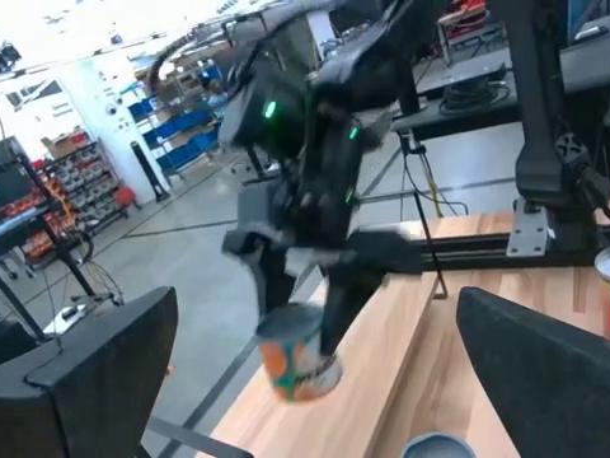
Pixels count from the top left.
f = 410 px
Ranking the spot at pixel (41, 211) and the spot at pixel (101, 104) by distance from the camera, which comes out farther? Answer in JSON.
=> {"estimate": "spot at pixel (101, 104)"}
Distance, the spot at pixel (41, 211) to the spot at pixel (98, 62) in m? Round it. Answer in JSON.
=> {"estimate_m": 2.9}
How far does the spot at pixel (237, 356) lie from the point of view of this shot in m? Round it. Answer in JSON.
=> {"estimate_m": 2.1}
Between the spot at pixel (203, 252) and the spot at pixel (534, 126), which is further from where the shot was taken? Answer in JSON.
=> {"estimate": "spot at pixel (203, 252)"}
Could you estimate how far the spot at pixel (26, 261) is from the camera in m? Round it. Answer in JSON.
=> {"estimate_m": 3.9}
